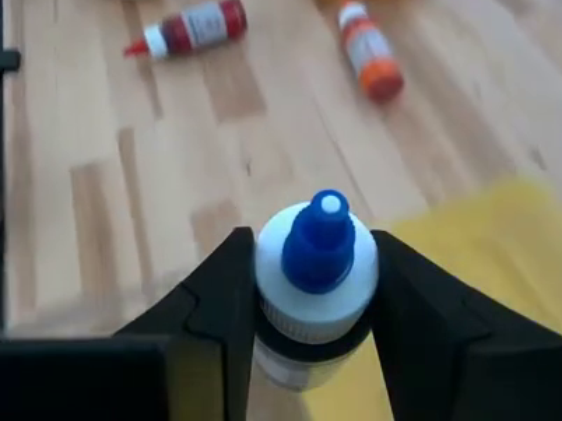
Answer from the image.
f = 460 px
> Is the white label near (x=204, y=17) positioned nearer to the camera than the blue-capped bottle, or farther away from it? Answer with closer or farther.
farther
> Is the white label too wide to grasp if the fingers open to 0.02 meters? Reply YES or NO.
YES
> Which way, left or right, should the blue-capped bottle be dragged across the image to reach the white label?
left
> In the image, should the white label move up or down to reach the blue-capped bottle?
down
